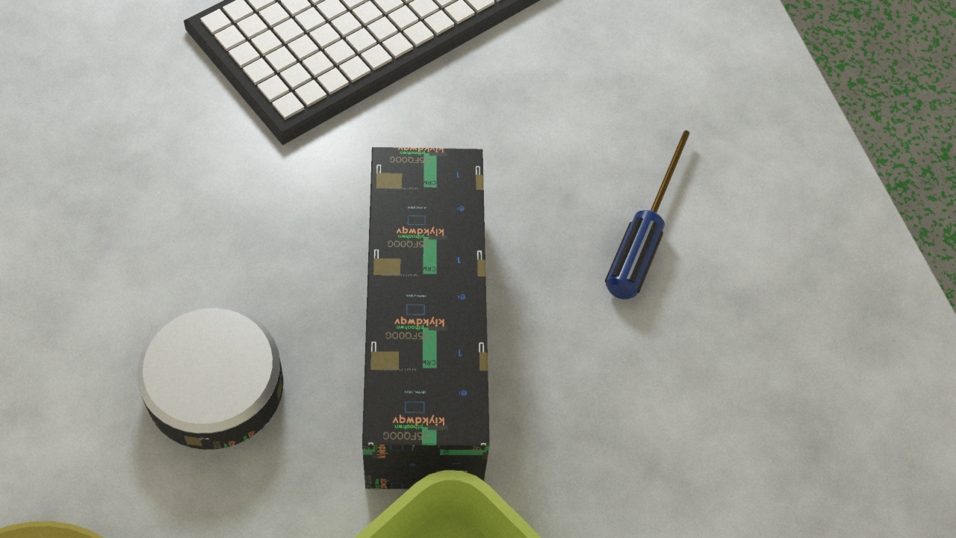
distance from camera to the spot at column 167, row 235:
817 mm
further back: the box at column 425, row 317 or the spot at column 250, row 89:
The spot at column 250, row 89
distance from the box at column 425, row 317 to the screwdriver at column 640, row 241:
174 mm
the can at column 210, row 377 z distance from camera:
728 mm
